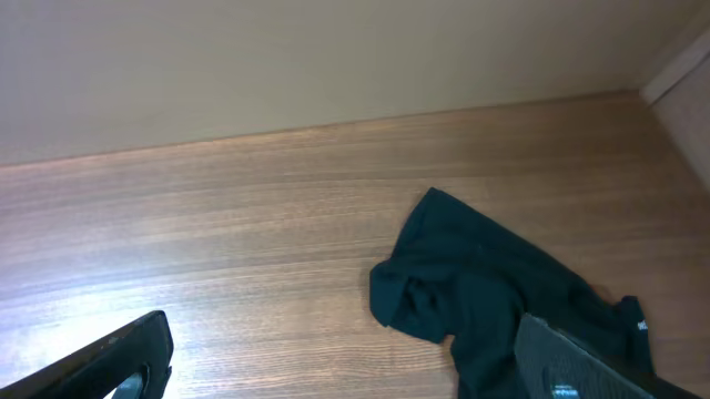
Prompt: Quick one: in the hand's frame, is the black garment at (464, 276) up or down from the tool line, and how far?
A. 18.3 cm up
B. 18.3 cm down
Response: B.

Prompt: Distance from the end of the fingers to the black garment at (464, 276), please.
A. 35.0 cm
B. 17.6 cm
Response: A.

